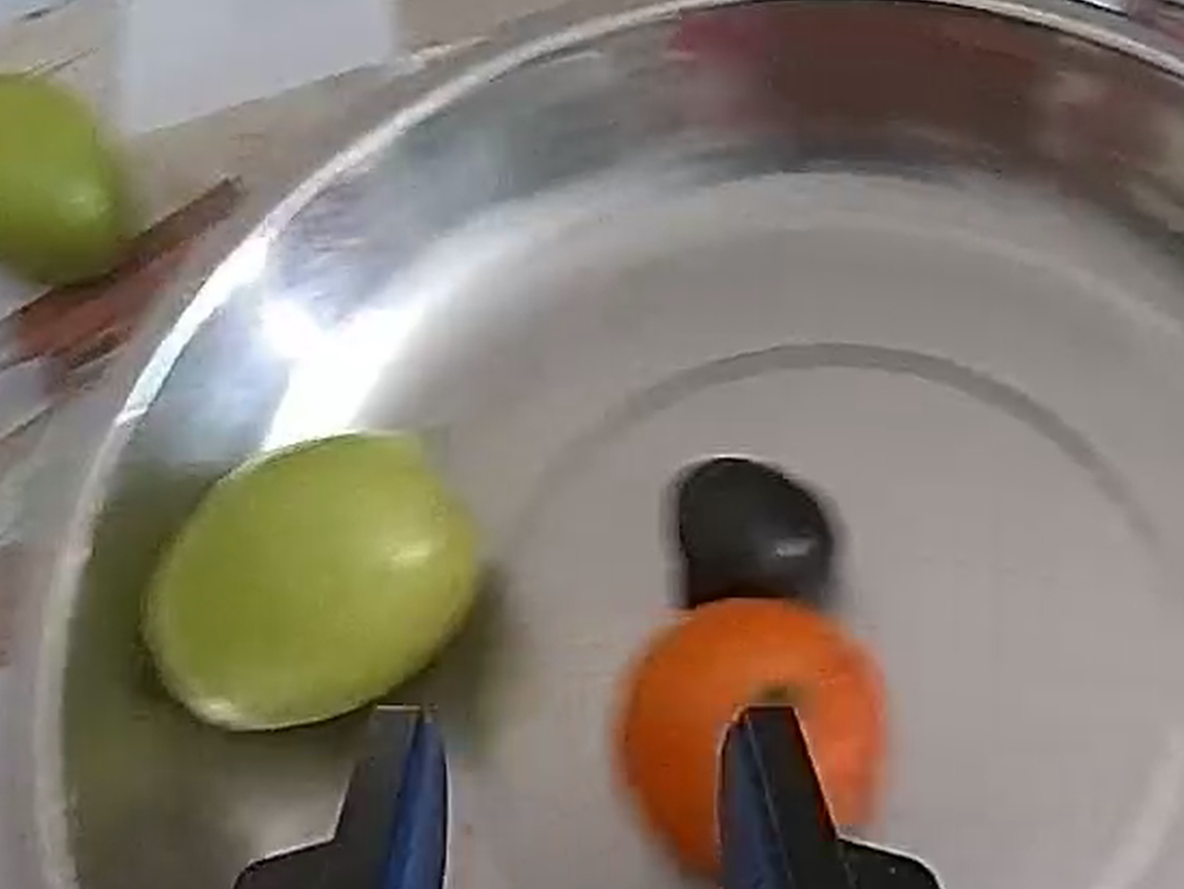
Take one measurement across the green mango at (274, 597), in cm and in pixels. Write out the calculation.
Actual span ≈ 5.3 cm
Edges: (147, 652), (468, 514)
Span in pixels = √((468 - 147)² + (652 - 514)²) = 349 px
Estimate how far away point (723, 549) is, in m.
0.190
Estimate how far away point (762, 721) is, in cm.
11.6
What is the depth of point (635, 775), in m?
0.170
